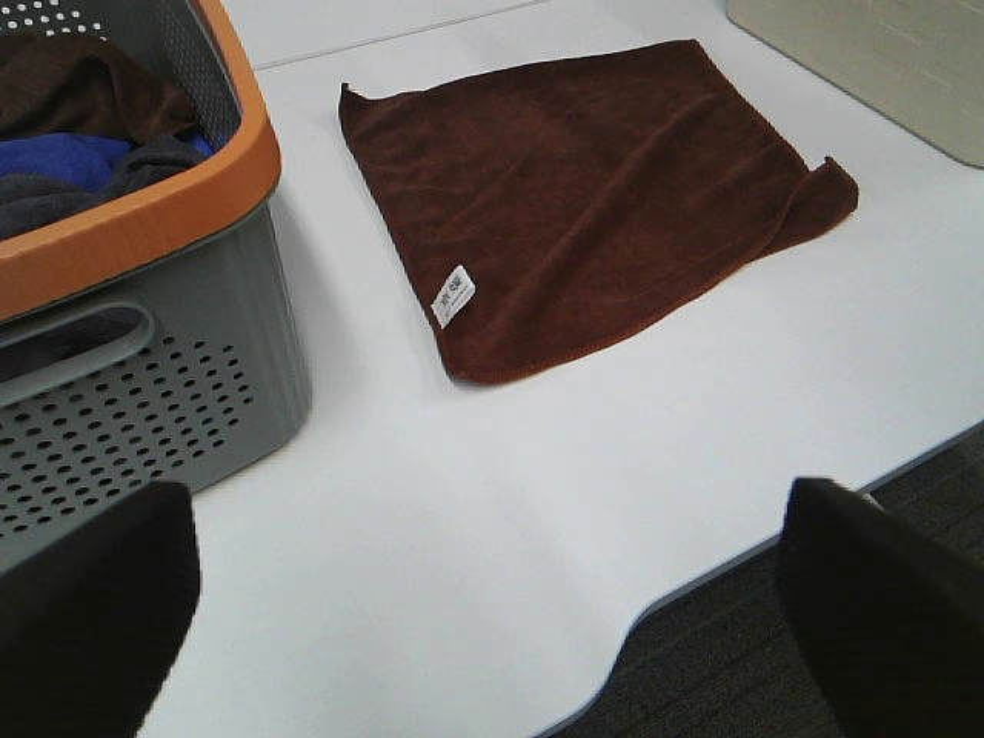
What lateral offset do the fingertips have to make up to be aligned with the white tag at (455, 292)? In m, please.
0.016 metres to the left.
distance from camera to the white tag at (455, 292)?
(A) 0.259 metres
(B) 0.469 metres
B
